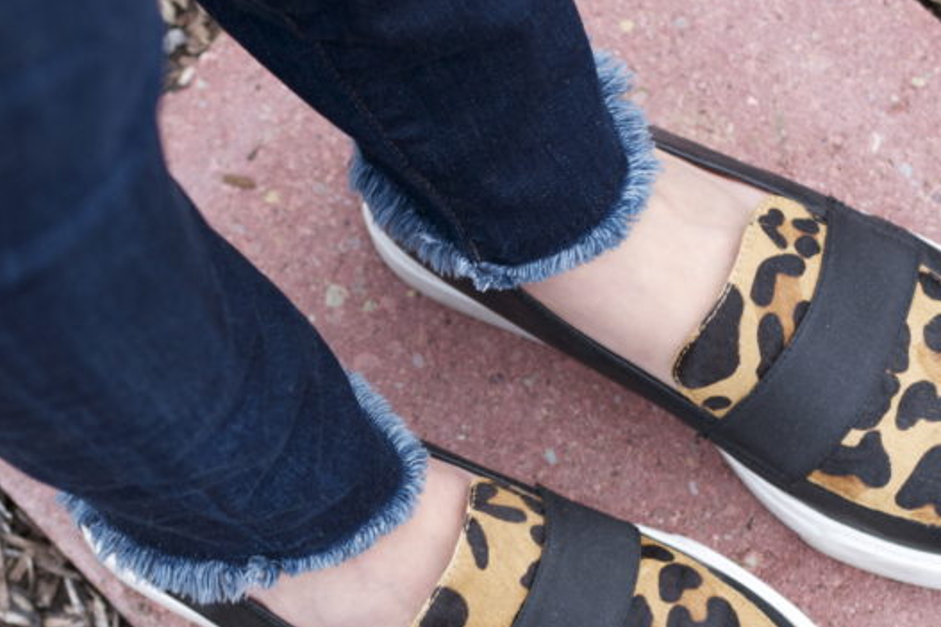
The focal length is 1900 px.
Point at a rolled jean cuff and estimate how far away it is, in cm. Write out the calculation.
Pixel: (261, 563)
Edge pixels: (118, 574), (425, 472)
Size in pixels = √((425 − 118)² + (574 − 472)²) = 324 px
Physical size ≈ 8.7 cm
Distance = focal length × physical size / size in pixels = 1900 × 8.7 / 324 = 51.0 cm
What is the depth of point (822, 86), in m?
0.66
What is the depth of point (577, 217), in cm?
52.8
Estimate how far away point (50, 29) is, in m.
0.32
